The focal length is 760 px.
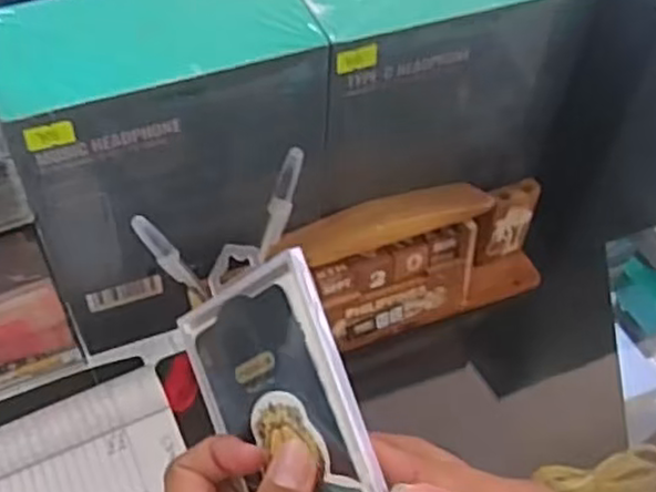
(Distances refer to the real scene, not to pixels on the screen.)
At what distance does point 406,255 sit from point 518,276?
3.97 inches

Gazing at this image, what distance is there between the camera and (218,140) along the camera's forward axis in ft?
1.296

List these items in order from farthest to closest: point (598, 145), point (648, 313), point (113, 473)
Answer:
1. point (648, 313)
2. point (598, 145)
3. point (113, 473)

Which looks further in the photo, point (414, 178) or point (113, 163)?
point (414, 178)

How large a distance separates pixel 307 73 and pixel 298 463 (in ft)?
0.634

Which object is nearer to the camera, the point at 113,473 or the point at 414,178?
the point at 113,473

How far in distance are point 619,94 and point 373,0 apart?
156mm

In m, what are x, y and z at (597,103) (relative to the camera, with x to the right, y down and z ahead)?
(0.161, -0.085, 0.465)

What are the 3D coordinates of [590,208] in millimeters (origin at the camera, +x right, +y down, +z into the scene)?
(175, -25, 516)

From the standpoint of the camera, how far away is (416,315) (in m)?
0.499

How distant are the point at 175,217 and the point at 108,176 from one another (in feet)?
0.199

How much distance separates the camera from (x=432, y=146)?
466mm

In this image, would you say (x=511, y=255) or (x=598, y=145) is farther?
(x=511, y=255)

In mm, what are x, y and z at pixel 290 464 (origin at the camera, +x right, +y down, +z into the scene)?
(-16, 91, 312)

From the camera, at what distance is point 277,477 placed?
1.019ft

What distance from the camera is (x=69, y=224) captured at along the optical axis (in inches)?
15.65

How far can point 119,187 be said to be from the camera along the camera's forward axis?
39.4 centimetres

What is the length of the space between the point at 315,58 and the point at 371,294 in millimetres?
159

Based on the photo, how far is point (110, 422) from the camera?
0.435 meters

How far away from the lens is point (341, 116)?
1.372 feet

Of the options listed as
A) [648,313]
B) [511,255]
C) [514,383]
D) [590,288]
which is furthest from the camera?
[648,313]

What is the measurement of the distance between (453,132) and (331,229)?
94mm

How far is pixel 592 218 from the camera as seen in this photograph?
0.527 m
